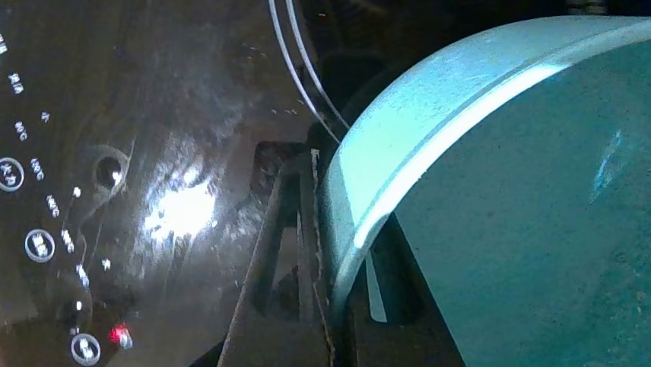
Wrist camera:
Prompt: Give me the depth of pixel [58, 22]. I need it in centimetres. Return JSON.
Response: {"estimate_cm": 18.2}

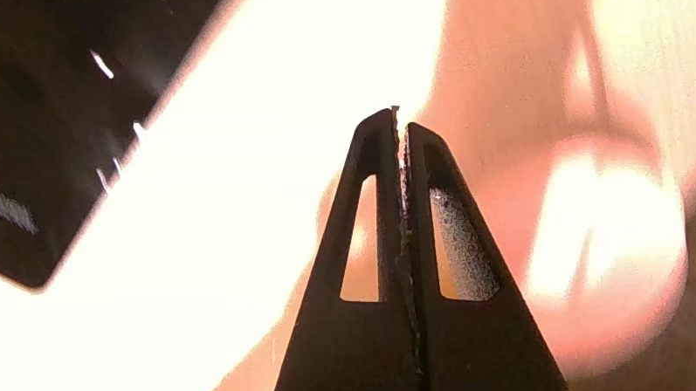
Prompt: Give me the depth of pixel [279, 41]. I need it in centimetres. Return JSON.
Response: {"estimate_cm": 30.4}

